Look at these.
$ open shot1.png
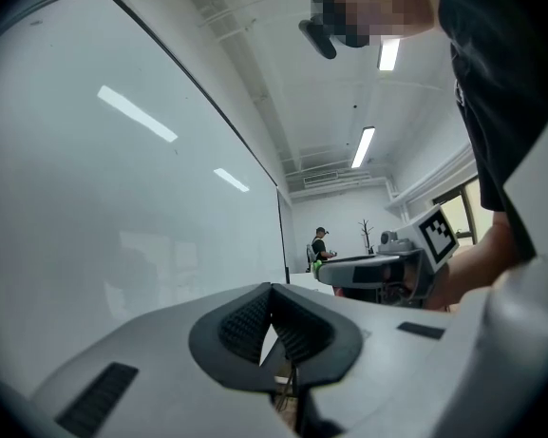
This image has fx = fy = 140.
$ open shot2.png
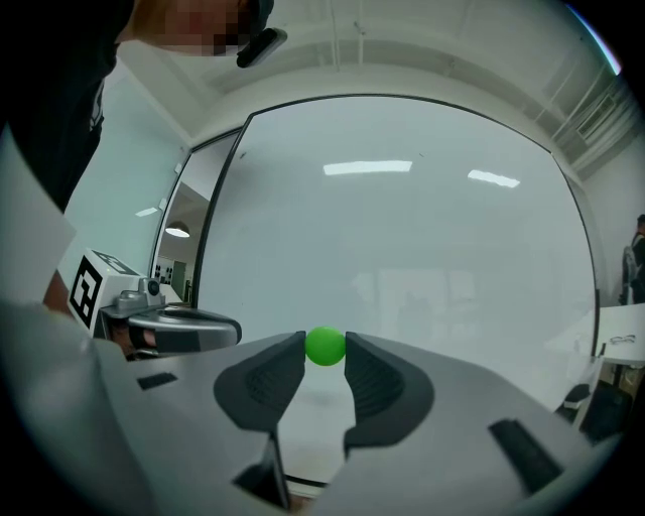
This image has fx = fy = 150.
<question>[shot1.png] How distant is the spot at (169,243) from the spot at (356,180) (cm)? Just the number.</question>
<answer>438</answer>
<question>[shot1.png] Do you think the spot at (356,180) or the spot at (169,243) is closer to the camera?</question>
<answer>spot at (169,243)</answer>
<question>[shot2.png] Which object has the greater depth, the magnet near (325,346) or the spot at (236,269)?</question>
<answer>spot at (236,269)</answer>
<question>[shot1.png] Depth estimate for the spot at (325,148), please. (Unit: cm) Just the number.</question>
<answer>323</answer>
